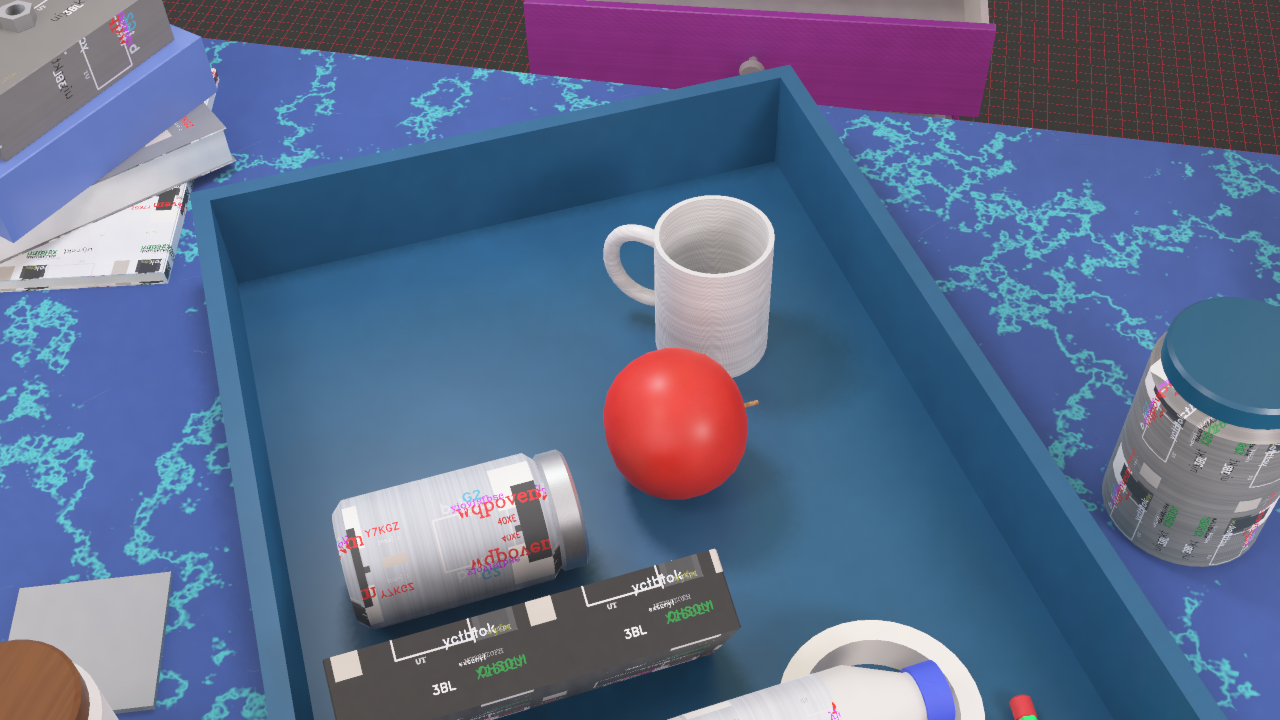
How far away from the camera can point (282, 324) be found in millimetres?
867

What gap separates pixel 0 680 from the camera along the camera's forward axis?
1.883 feet

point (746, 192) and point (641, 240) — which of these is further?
point (746, 192)

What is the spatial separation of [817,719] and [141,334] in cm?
50.9

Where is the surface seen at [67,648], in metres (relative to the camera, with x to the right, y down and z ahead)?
(-0.299, 0.151, 0.712)

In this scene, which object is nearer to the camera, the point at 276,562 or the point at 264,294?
the point at 276,562

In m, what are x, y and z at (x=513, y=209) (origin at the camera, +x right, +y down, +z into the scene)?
(-0.086, -0.102, 0.921)

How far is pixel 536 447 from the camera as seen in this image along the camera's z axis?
796mm

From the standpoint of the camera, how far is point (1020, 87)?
7.025ft

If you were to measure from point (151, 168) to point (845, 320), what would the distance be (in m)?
0.479

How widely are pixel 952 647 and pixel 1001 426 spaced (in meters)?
0.118

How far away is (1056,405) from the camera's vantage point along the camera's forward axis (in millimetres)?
814

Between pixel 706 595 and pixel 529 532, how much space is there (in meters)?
0.106

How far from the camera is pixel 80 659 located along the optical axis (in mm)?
707

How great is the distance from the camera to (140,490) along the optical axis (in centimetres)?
78.5

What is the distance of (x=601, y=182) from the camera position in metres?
0.929

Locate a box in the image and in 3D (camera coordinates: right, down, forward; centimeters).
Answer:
(541,647), at (-4.4, 12.9, 61.2)

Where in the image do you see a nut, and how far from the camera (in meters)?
(18, 16), 0.861 meters

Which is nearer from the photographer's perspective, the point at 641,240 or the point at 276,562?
the point at 276,562
